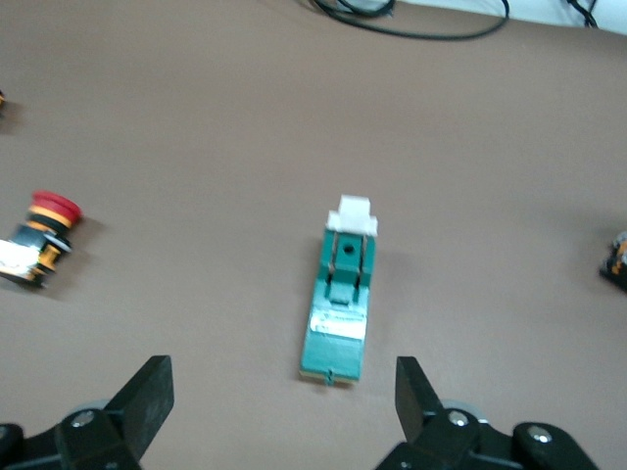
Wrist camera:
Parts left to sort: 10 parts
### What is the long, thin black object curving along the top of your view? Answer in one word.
Cable

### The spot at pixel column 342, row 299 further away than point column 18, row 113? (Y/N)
N

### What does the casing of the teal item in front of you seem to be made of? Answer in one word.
Plastic

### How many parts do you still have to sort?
I still have 10 parts left to sort.

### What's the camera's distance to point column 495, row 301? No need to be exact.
33 cm

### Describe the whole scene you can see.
I'm looking down at a plain brownish-grey surface with a teal and white component near the middle and a device with a red round top on the left. Parts of other dark and orange items show at the left and right edges, and a black cable lies along the top. My two black gripper fingers reach in from the bottom corners.

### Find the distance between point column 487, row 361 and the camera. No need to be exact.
31 cm

